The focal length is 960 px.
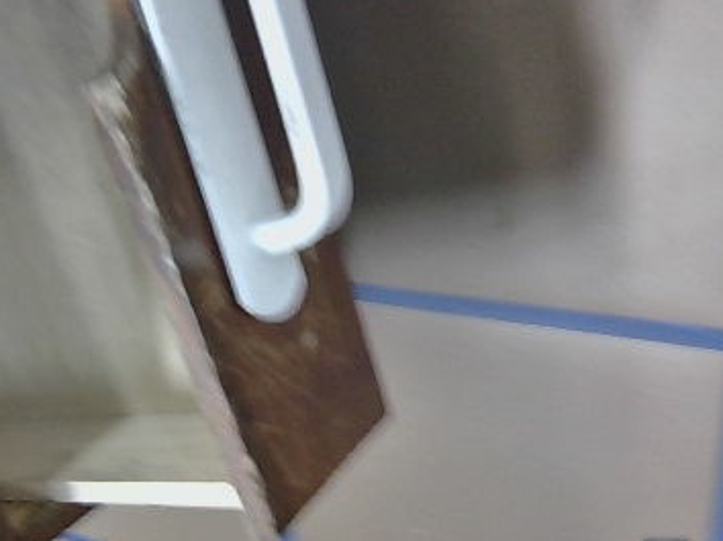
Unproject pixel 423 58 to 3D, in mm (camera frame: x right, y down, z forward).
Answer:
(25, -86, 397)

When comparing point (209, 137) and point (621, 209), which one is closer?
point (209, 137)

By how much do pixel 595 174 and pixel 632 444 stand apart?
123 millimetres

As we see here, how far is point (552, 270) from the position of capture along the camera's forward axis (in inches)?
15.99

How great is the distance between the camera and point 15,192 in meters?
0.34

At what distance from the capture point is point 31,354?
36.5 cm

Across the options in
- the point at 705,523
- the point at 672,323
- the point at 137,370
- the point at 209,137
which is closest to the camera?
the point at 209,137

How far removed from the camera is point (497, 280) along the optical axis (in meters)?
0.42

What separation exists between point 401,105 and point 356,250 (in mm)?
76

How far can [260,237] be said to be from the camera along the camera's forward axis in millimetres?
265

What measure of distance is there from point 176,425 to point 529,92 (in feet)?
0.61

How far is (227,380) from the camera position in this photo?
25.9cm

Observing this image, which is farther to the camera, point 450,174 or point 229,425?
point 450,174

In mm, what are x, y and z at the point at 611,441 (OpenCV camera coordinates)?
(110, 76, 426)

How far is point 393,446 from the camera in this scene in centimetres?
49.0

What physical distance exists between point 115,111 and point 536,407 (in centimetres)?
26.6

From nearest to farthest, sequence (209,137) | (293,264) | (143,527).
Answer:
(209,137), (293,264), (143,527)

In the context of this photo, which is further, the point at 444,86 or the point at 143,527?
the point at 143,527

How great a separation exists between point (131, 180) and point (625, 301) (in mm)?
230

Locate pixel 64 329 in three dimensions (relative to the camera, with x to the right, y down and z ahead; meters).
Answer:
(-0.114, 0.023, 0.362)

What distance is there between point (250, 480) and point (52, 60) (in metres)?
0.16

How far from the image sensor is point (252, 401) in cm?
26.7

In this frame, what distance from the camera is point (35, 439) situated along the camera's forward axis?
0.36m
